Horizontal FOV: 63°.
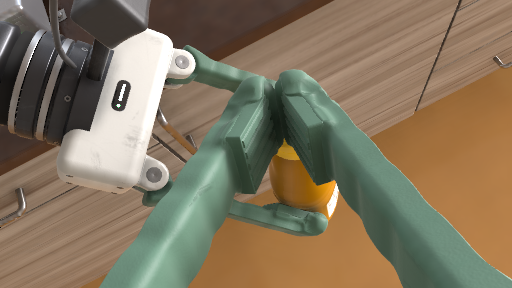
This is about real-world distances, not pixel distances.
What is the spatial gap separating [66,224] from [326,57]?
612 mm

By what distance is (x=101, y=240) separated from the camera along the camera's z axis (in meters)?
1.011

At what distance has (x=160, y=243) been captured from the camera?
106mm

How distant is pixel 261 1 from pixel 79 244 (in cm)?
73.1

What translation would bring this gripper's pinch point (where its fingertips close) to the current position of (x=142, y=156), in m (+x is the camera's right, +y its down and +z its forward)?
(-0.075, 0.023, 0.062)

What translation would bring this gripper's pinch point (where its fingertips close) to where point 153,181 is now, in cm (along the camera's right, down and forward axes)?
(-7.0, 3.8, 6.9)

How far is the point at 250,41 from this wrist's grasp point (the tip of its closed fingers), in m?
0.400

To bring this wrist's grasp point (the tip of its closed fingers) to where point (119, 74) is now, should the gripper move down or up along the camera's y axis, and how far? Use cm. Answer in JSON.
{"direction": "up", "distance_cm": 2.4}

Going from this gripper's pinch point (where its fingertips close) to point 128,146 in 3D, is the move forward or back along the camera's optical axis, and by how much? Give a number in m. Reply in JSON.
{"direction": "forward", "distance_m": 0.057}

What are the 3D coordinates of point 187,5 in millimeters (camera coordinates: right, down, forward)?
(-95, -191, 572)

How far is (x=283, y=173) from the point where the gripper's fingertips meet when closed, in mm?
87

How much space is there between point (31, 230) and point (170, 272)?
2.681ft

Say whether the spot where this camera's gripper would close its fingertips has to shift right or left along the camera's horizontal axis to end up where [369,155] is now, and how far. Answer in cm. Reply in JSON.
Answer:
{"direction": "right", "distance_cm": 2.2}

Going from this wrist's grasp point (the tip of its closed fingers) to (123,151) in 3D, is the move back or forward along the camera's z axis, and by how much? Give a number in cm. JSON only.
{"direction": "forward", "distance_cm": 5.6}

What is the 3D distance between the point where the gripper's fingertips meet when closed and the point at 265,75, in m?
0.521

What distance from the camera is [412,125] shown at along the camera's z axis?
135.1cm

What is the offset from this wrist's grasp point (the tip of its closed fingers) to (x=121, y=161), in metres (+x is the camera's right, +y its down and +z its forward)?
(-0.085, 0.026, 0.054)

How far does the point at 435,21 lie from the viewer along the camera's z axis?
0.788 meters

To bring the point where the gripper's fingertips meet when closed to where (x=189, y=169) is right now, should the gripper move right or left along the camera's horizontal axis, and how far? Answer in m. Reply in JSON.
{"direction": "left", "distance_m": 0.031}

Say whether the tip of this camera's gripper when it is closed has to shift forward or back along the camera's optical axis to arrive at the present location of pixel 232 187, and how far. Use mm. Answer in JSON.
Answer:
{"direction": "back", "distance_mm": 32}
